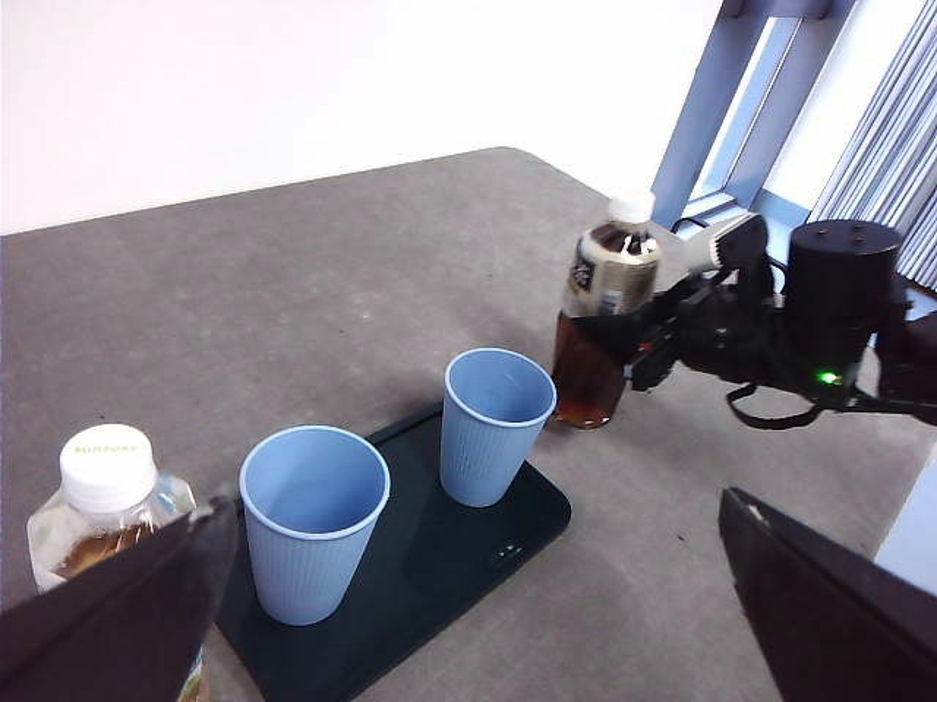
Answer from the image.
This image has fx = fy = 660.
> Moving left or right — which one takes the gripper away from the cup?
right
> In the image, to move the bottle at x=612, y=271 to the tray at x=437, y=555, is the direction down or up?
down
> Which sideways direction, as seen in the image, moves the gripper toward the bottle?
right
> To bring the bottle over to the cup, does the robot need to move it down or up in the image?
down
> Does the bottle appear to the left or to the right of the tray at x=437, y=555 in the frame?
right
